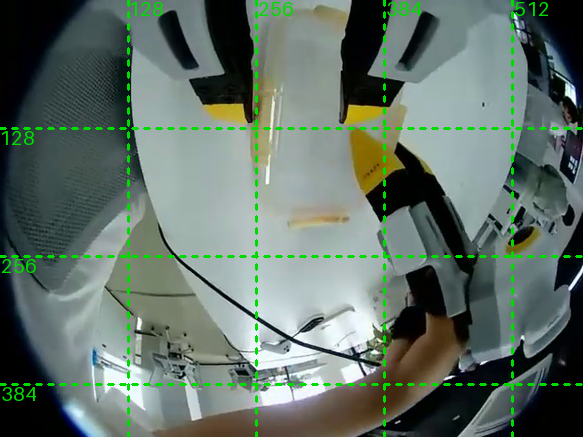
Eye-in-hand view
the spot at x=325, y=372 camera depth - 3.154m.
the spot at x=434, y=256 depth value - 0.075m.
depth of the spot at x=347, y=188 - 0.260m.
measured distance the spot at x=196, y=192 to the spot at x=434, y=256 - 0.228m.
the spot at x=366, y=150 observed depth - 0.116m.
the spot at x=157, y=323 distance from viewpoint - 1.787m.
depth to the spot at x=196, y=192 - 0.204m.
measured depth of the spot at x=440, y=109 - 0.213m.
